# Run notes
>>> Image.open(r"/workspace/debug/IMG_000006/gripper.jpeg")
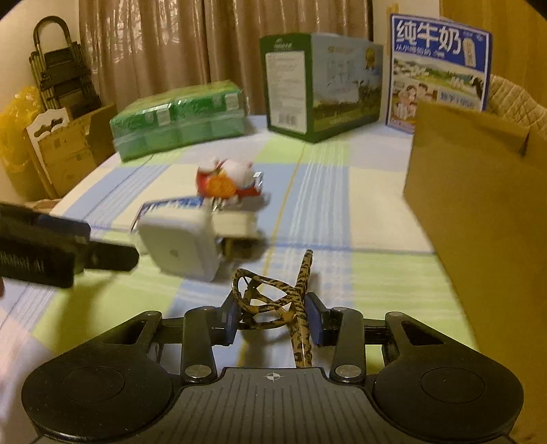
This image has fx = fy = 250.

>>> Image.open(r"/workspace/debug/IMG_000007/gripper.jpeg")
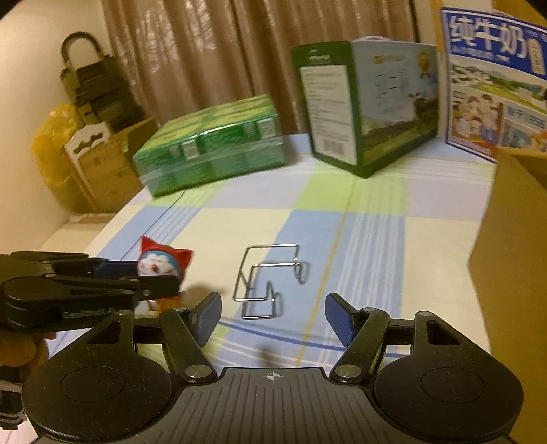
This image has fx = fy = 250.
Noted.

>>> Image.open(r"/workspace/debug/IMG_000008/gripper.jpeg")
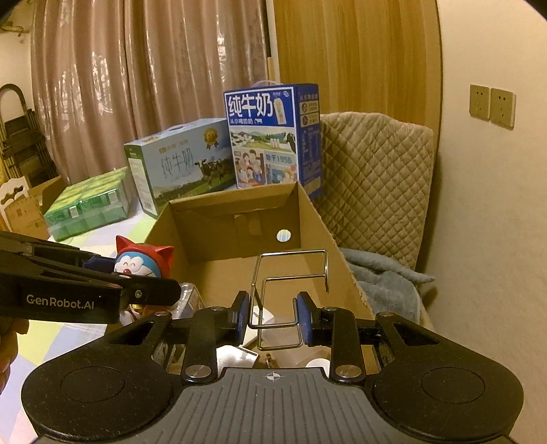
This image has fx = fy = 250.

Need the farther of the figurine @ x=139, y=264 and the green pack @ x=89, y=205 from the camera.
green pack
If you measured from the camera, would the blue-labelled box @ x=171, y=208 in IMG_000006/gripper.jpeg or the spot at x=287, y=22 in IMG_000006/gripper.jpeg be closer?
blue-labelled box @ x=171, y=208 in IMG_000006/gripper.jpeg
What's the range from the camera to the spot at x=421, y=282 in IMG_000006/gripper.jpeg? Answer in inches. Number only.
7.7
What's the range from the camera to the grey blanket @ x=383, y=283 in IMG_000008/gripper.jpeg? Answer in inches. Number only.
26.6
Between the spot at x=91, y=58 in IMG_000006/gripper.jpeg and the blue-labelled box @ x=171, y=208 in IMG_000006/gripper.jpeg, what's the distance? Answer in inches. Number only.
79.6
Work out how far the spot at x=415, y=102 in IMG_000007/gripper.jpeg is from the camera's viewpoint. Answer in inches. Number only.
13.6
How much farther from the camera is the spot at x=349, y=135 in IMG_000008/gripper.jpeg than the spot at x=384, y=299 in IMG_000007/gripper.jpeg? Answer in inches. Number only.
16.2
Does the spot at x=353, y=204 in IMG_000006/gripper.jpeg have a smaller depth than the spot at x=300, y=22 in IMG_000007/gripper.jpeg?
yes
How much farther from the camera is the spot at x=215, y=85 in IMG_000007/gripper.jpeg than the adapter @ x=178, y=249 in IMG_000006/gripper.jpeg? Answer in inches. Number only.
43.5
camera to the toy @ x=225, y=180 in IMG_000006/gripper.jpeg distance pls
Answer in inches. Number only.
9.6
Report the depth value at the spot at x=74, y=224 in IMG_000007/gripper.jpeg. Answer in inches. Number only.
46.4
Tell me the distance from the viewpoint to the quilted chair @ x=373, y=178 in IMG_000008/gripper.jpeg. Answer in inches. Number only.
26.4
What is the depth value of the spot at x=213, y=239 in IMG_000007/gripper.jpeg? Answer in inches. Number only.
12.9
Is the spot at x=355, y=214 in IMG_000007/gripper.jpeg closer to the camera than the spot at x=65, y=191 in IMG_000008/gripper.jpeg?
yes
